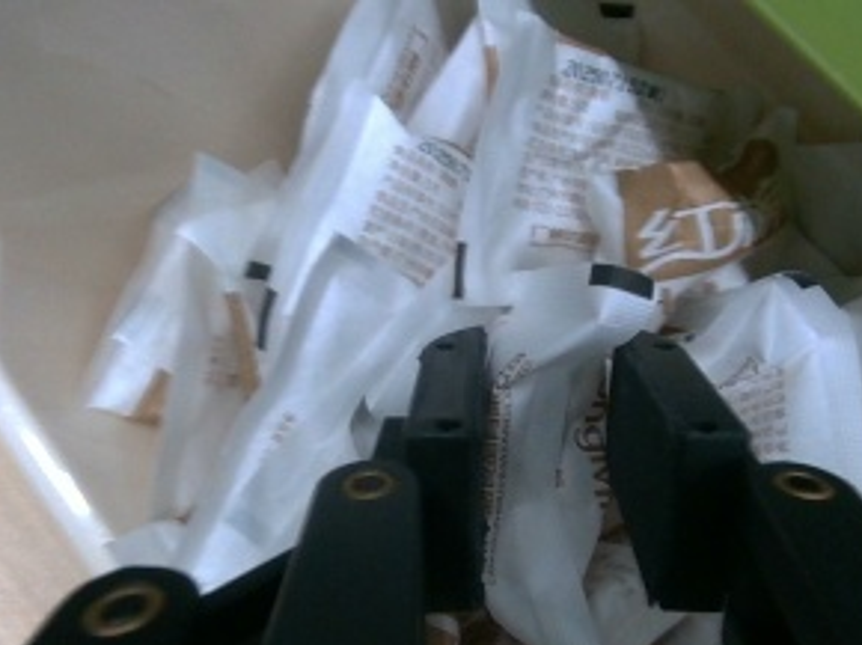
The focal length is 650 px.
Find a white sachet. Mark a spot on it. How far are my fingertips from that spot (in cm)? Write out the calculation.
Where the fingertips would meet: pixel (534, 393), depth ≈ 11.2 cm
White sachet: pixel (587, 304), depth ≈ 8.6 cm
Forward = object depth - fingertip depth = 8.6 - 11.2 = -2.6 cm
Right of the fingertips ≈ 0.5 cm
Down from the fingertips ≈ -1.3 cm
Straight-line distance = √(forward² + right² + down²) = √((-2.6)² + 0.5² + (-1.3)²) = 2.9 cm
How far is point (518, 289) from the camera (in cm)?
9.2
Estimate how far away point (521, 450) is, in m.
0.09
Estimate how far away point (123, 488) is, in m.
0.12
